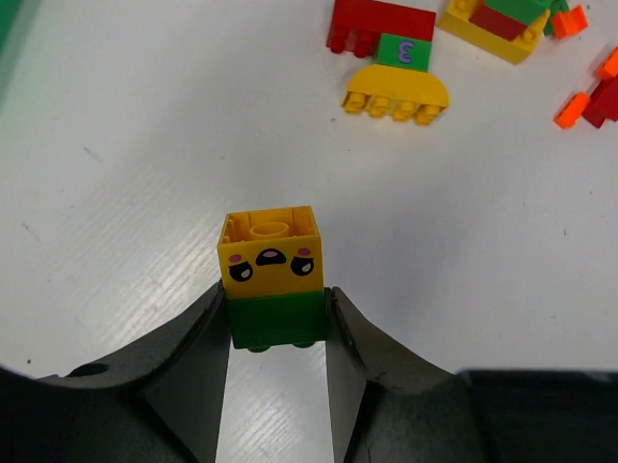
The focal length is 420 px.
camera to point [591, 158] distance pls
Options: 59.2 cm | 29.9 cm
29.9 cm
Can you estimate how far point [328, 266] is from point [219, 133]?
Options: 46.9 cm | 18.3 cm | 11.5 cm | 29.3 cm
11.5 cm
Give me the depth of point [328, 266].
Options: 17.5 cm | 28.1 cm
28.1 cm
Judging from the image, how far is point [227, 161] from point [412, 334]?
Options: 34.1 cm | 4.3 cm | 8.5 cm | 17.1 cm
17.1 cm
